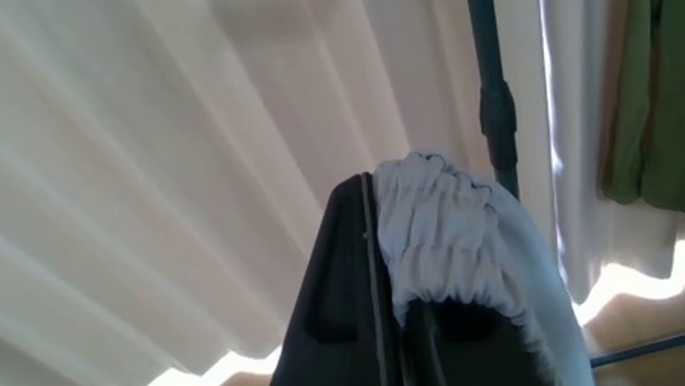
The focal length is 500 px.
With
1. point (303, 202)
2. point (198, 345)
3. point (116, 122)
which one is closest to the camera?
point (116, 122)

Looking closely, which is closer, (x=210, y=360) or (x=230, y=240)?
(x=230, y=240)

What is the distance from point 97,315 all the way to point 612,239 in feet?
3.736

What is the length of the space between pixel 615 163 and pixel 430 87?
1.191 feet

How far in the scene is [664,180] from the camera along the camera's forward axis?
77.4cm

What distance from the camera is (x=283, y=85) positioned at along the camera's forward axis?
0.709 meters

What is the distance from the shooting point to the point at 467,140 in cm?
83.3

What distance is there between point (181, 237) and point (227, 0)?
46.8 cm

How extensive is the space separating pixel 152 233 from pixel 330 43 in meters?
0.483

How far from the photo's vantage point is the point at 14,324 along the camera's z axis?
3.552ft

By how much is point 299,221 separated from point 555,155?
46.8cm

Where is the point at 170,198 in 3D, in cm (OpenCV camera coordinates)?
(-29.0, 0.9, 83.5)

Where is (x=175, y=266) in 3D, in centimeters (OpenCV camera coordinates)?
(-33.3, 14.7, 97.8)

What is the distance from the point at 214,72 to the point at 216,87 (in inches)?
0.99

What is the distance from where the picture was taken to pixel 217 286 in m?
1.045

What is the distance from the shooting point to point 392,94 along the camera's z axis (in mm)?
748

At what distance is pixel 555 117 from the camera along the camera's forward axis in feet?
2.605

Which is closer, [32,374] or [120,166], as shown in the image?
[120,166]

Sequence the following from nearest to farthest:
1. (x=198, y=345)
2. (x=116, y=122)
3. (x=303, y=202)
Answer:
(x=116, y=122), (x=303, y=202), (x=198, y=345)

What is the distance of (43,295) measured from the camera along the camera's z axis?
1.009m

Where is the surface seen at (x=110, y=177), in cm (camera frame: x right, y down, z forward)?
(-37.1, -2.5, 78.8)

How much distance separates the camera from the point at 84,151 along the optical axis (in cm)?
74.7

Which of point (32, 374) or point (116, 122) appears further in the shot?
point (32, 374)
